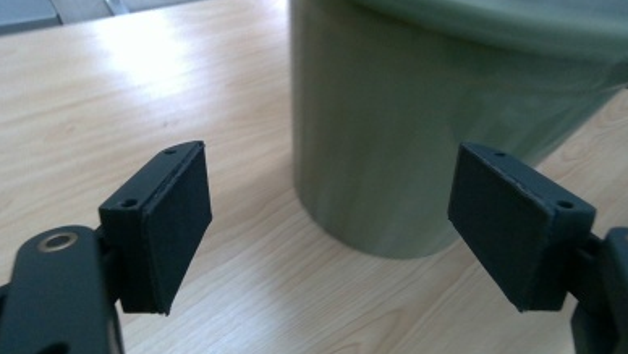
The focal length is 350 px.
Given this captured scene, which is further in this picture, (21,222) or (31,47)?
(31,47)

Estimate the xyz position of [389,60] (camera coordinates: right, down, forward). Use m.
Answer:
(0.031, -0.048, 0.144)

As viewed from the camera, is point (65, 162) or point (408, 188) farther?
point (65, 162)

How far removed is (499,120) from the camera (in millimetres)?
154

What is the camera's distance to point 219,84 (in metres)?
0.390

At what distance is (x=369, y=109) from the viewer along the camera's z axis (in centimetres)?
16.8

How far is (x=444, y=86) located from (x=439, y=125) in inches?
0.85

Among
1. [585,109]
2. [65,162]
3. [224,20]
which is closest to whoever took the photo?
[585,109]

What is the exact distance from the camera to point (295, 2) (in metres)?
0.172

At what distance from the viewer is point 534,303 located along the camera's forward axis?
0.257 ft

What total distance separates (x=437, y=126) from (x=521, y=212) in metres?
0.088

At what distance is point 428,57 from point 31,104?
0.379 m

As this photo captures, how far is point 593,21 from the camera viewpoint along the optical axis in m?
0.117

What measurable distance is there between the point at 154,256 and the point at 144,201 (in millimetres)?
12

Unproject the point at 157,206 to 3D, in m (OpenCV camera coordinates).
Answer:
(-0.032, 0.006, 0.071)

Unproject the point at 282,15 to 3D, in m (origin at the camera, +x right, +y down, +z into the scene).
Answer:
(-0.047, -0.240, 0.516)

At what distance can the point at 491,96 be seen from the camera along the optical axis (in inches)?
5.61

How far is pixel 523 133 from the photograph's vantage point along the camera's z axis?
0.162 m

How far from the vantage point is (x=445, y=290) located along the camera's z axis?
0.260 meters

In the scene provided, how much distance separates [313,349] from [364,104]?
0.515 feet

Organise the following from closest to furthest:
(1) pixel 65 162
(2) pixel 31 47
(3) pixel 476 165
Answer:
(3) pixel 476 165, (1) pixel 65 162, (2) pixel 31 47

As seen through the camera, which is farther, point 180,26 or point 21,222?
point 180,26

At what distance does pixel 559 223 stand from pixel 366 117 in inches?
4.41
